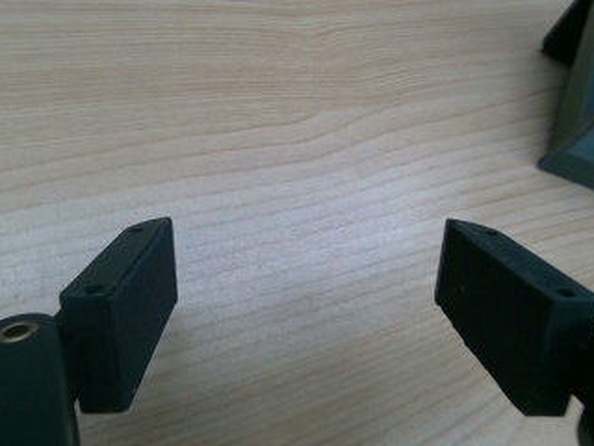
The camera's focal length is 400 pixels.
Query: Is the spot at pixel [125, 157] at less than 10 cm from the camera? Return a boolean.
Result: false
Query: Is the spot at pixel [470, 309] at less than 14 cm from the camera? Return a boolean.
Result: true
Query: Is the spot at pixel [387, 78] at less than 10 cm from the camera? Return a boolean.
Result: false
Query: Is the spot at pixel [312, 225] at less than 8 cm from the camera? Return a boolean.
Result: false
